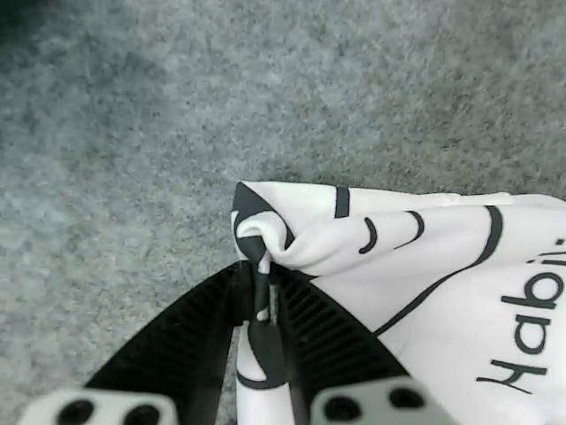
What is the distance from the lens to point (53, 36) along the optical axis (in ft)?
0.387

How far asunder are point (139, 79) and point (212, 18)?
2.8 cm

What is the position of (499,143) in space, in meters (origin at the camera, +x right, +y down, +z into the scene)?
(0.072, -0.020, 0.128)

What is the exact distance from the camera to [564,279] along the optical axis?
0.427ft

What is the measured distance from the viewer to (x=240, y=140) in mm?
126

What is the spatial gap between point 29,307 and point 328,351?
0.104 metres

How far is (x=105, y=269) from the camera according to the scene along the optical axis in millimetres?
133

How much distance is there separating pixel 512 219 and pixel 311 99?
7.2cm

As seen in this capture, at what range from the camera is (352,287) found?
0.439 ft

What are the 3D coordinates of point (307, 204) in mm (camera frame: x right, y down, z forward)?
(11, -1, 124)

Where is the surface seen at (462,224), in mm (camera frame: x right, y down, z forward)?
(59, 5, 125)

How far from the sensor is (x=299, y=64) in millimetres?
121

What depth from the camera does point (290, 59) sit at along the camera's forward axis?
12.1 centimetres

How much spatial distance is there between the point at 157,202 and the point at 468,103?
102 mm

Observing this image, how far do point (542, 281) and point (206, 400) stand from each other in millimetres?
114

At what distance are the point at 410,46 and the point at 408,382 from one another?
3.70 inches

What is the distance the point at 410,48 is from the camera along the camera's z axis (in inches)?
4.78

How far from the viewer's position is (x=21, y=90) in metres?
0.121
